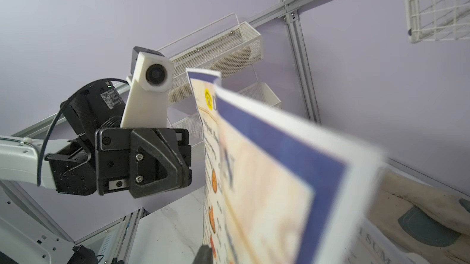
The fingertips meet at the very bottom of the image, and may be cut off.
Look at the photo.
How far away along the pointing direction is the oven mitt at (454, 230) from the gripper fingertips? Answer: 15.6 cm
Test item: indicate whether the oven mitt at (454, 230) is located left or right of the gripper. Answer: Right
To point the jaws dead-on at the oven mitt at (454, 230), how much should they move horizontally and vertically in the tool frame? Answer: Right by 35.1 cm; down by 16.4 cm
